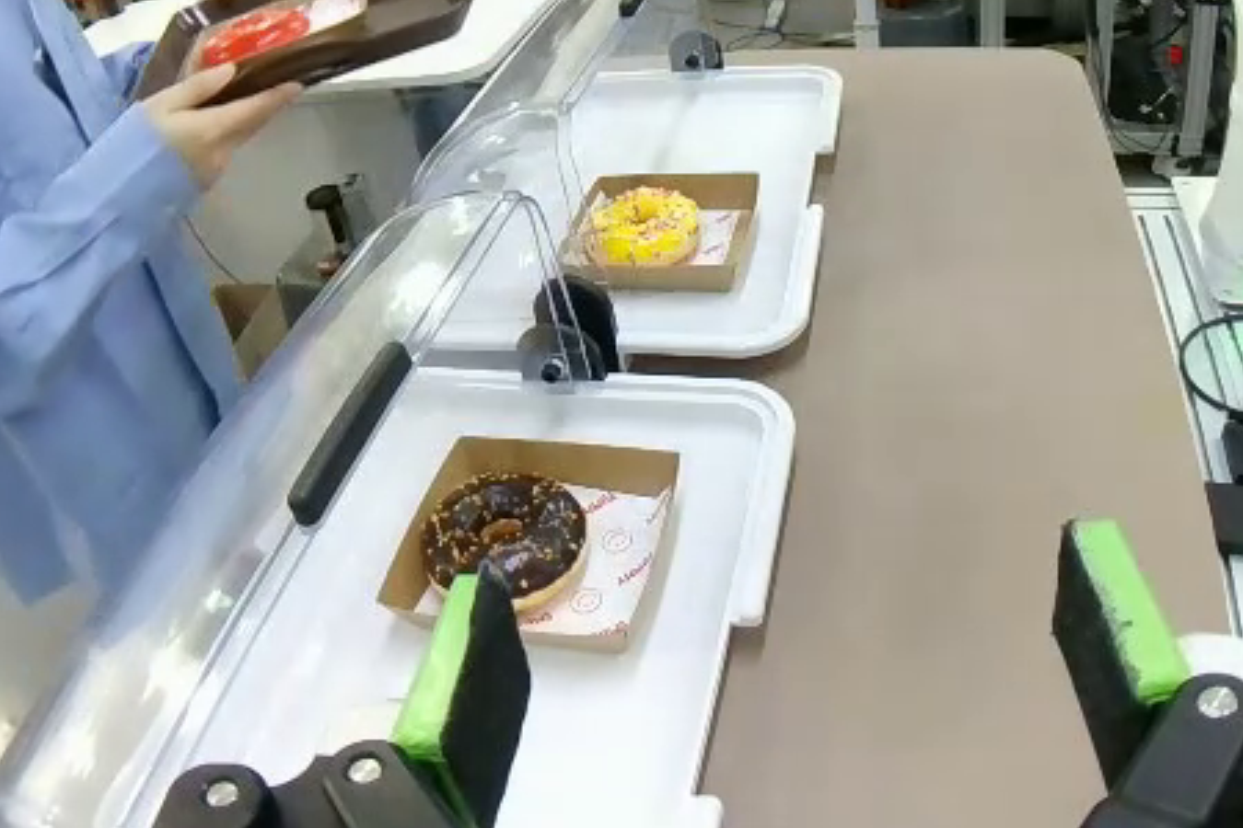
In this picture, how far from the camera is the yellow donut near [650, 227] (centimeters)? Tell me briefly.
Maybe 76.9 cm.
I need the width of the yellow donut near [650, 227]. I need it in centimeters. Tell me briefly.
8.4 cm wide.
